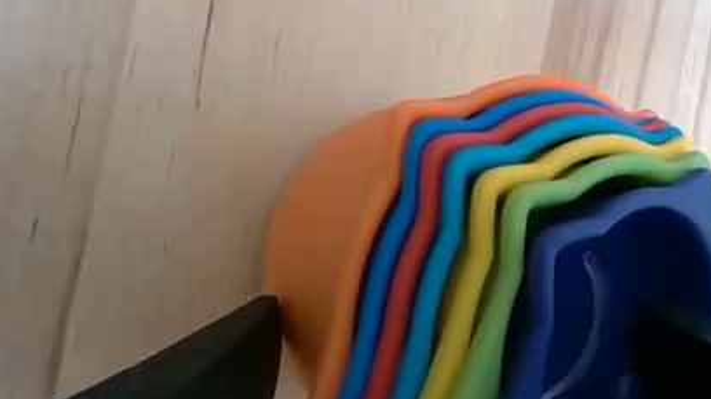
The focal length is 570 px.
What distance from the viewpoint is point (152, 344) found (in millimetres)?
125

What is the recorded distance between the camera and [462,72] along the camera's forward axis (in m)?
0.16

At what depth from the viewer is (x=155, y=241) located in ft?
0.40

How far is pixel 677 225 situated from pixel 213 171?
0.09 metres

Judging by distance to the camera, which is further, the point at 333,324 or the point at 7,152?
the point at 7,152

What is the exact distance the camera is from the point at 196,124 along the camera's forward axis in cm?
12.5

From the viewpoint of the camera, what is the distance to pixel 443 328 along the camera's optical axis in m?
0.07

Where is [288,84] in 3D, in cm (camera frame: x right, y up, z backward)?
(-1.5, 2.6, -13.4)

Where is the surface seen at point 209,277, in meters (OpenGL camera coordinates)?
(-0.032, -0.018, -0.129)

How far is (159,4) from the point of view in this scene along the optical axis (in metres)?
0.12

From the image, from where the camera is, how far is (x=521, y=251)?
0.07 m

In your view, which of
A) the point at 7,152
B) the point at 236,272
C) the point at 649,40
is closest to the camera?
the point at 7,152

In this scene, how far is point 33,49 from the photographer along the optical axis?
11.0cm

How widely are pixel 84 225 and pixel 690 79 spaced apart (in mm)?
213

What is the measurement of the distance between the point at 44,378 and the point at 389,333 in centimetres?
7.8

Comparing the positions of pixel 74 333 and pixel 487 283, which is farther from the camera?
pixel 74 333

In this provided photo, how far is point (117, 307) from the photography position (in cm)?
12.1

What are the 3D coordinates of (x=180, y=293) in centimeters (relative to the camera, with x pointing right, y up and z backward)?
(-3.8, -2.0, -12.6)

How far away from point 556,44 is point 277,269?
0.12 m

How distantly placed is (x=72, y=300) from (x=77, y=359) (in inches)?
0.48

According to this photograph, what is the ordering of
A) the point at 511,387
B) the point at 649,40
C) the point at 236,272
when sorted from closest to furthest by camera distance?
the point at 511,387 < the point at 236,272 < the point at 649,40

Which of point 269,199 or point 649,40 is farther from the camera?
point 649,40

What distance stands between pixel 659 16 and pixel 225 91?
0.531 ft
